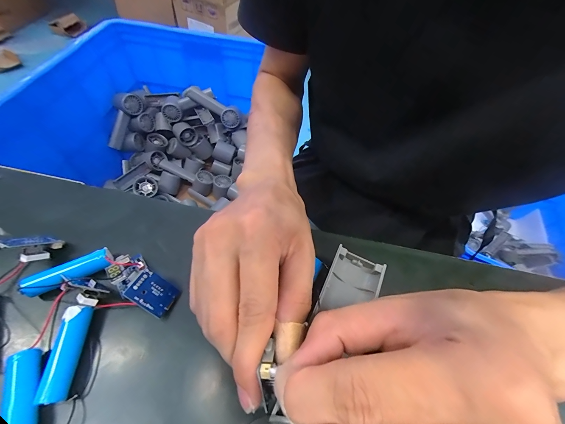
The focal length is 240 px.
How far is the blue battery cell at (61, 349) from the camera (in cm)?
14.5
